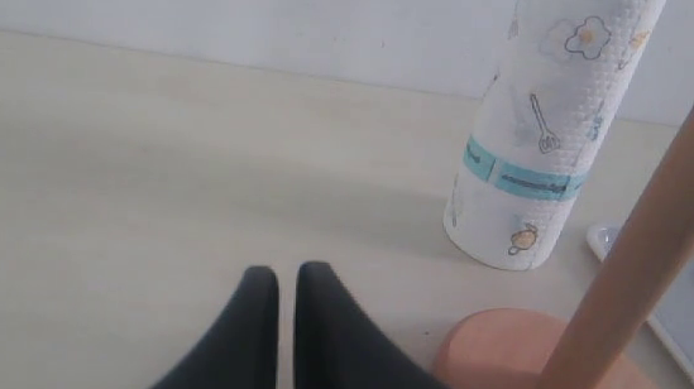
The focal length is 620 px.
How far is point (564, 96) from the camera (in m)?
0.379
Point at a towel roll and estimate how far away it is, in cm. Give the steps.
Position in the image: (556, 97)
Endpoints: (505, 50), (621, 101)
Size in pixels = √((621 - 505)² + (101 - 50)²) = 127 px
True size ≈ 7.7 cm
Distance from the camera = focal length · true size / size in pixels = 620 · 7.7 / 127 = 37.6 cm
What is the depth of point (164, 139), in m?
0.525
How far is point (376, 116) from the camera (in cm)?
62.3
